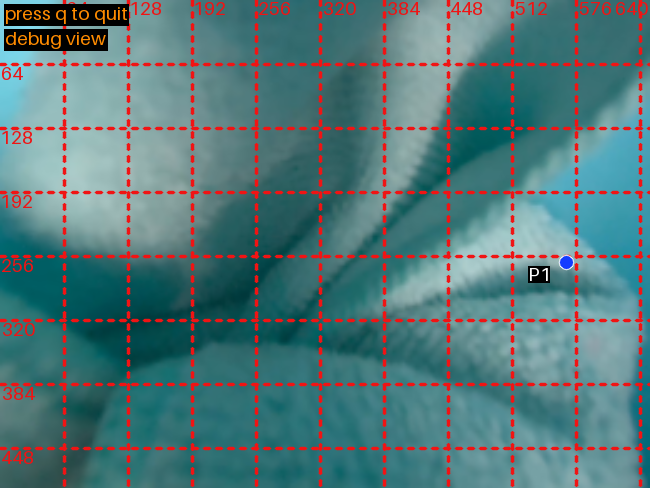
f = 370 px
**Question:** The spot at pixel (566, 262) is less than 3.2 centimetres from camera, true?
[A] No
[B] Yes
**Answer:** A

